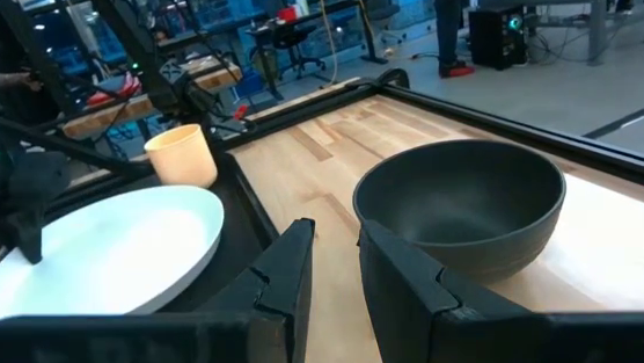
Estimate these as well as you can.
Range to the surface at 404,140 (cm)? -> approx. 55.6 cm
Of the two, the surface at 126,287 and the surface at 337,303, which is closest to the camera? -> the surface at 337,303
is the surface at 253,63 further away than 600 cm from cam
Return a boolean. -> false
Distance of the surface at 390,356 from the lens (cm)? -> approx. 8.3 cm
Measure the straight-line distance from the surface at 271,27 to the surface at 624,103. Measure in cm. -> approx. 305.4 cm
